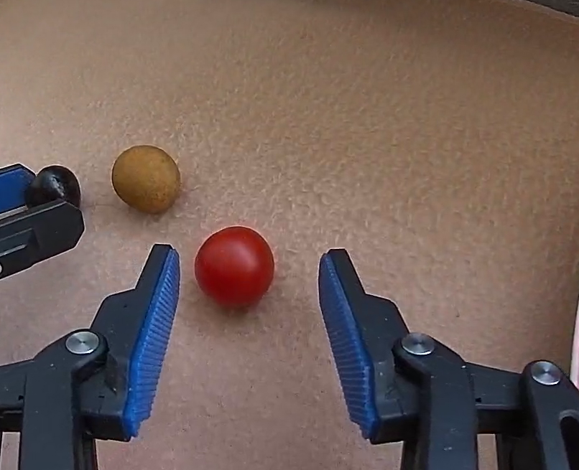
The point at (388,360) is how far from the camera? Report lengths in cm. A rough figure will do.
8 cm, roughly.

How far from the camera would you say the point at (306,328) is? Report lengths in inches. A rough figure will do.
I'd say 6 in.

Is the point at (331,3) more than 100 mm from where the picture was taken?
yes

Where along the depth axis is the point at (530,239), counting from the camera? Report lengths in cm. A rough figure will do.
Approximately 14 cm.

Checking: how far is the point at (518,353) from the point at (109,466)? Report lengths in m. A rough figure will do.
Roughly 0.14 m.

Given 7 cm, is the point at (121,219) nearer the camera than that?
no

